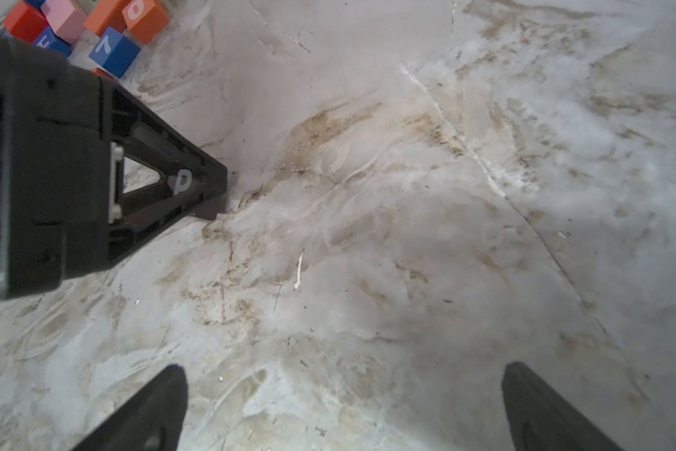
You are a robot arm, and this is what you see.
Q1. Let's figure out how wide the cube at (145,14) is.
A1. 3.2 cm

